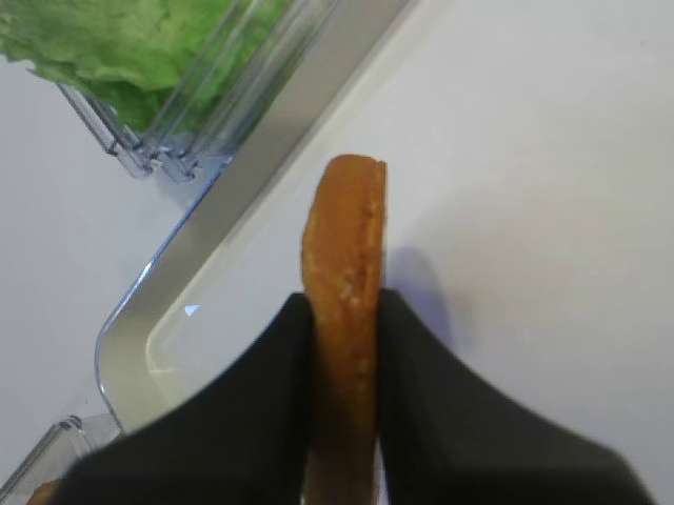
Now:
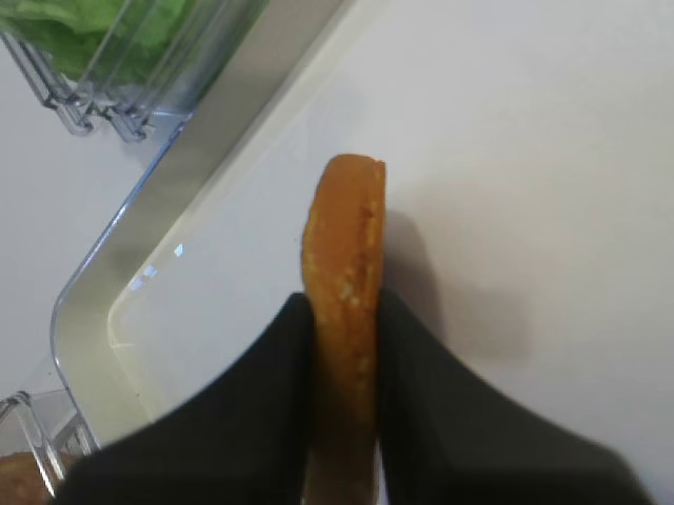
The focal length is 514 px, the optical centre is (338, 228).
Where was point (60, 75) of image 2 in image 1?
[123, 126]
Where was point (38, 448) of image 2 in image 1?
hidden
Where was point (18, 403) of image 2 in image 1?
[70, 427]
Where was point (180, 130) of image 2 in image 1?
[221, 171]
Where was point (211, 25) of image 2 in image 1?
[254, 81]
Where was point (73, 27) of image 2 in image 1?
[139, 86]
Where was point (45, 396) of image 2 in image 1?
[94, 419]
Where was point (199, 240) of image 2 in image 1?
[235, 268]
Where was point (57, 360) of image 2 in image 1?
[102, 386]
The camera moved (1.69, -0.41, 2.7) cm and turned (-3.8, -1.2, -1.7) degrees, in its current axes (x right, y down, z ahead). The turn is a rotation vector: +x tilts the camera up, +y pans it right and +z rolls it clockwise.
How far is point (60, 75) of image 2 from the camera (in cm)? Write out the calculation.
In image 1: (123, 126)
Lens distortion: small
Corrected for the turn = (123, 126) rotated by (3.8, 1.2, 1.7) degrees = (136, 85)
Shift in x = 136 - 60 = 76 px
Pixels from centre = 136 - 338 = -202 px
Depth = (focal length * move right - pixels from centre * move ahead) / shift = (514 * 1.69 - (-202) * 2.7) / 76 = (868.66 - (-545.4)) / 76 = 1414.06 / 76 = 18.6 cm
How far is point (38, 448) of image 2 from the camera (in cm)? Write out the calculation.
In image 1: hidden, so can't triangulate
Depth by eye: about 23.6 cm
